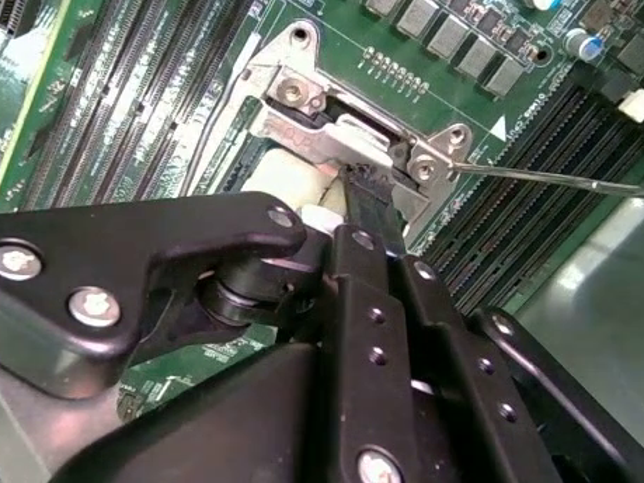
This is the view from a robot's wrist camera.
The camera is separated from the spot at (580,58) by 0.157 m.
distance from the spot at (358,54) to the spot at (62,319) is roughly 0.117 m
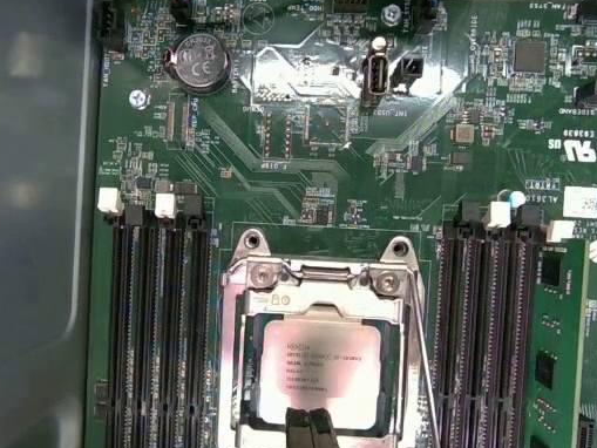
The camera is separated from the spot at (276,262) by 0.172 m.
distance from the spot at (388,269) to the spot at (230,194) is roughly 0.066 m
